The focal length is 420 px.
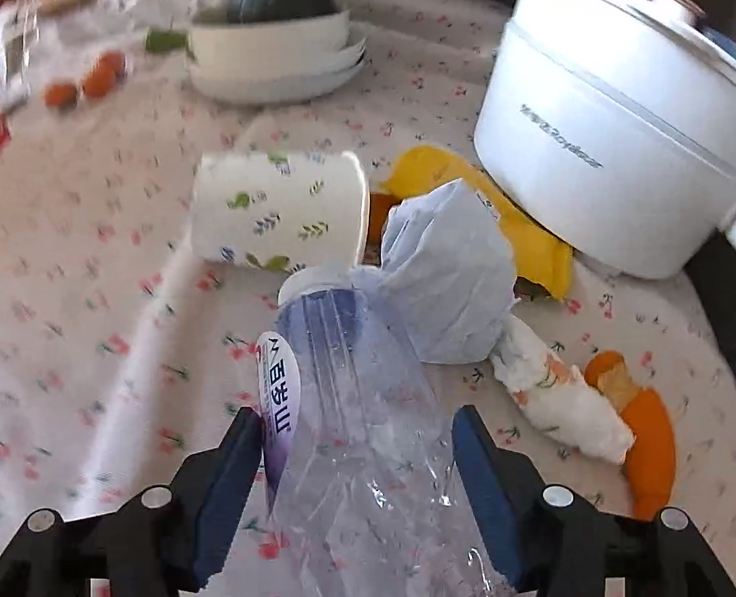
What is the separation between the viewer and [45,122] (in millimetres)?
304

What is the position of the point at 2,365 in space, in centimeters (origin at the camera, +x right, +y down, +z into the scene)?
(-20.2, 3.5, 16.1)

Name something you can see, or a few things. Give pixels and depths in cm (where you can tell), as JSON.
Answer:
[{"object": "yellow wrapper", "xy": [535, 246], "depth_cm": 24.6}, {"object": "crumpled pale tissue", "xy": [451, 280], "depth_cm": 15.7}, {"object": "leaf-print paper cup", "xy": [279, 212], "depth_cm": 18.0}, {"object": "clear plastic bottle", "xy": [366, 462]}, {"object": "white electric pot", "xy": [623, 152], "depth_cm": 19.5}, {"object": "rolled napkin", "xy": [562, 401], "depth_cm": 16.4}]

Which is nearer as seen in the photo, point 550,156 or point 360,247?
point 360,247

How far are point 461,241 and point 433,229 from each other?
0.040 ft

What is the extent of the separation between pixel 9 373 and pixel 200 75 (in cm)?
28.1

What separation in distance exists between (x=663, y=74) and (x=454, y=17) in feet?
1.019

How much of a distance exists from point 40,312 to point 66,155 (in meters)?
0.171

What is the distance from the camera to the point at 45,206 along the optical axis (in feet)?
0.769

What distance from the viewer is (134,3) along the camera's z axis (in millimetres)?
365

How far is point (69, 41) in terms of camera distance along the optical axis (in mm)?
386

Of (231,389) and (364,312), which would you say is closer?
(364,312)

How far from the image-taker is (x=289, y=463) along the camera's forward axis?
99 mm

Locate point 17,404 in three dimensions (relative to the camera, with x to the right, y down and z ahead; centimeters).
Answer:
(-17.9, 5.2, 15.2)

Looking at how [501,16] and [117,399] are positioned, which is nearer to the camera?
[117,399]

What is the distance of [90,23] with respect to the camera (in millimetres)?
373

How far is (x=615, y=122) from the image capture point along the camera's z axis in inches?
7.38

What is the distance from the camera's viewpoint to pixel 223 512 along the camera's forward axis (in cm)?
7.6
